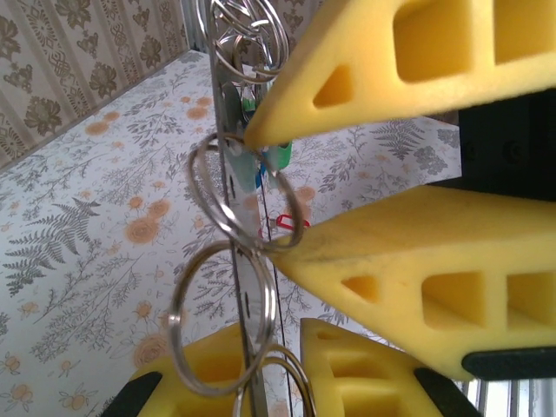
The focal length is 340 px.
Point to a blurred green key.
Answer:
(280, 156)

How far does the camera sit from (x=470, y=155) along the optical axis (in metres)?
0.109

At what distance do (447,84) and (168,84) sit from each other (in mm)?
763

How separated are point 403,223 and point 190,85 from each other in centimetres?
73.7

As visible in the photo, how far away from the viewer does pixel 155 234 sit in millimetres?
466

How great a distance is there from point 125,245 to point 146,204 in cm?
7.4

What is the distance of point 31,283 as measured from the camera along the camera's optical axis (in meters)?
0.411

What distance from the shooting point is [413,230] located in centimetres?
6.1

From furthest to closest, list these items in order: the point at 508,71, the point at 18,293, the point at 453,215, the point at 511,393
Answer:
1. the point at 18,293
2. the point at 511,393
3. the point at 453,215
4. the point at 508,71

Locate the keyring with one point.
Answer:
(228, 287)

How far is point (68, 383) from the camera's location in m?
0.342

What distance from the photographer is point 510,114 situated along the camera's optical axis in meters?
0.092

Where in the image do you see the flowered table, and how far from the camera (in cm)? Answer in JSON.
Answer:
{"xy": [104, 218], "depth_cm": 48.0}

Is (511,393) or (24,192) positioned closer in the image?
(511,393)

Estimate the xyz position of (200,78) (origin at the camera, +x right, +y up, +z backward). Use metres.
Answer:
(-0.177, 0.285, -0.738)

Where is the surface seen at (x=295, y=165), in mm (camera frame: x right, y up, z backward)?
(25, 73, -565)

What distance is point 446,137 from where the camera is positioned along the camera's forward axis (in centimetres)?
62.9

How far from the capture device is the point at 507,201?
69mm

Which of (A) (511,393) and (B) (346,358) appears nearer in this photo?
(B) (346,358)

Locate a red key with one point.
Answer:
(288, 223)

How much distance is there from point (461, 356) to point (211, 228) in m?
0.437
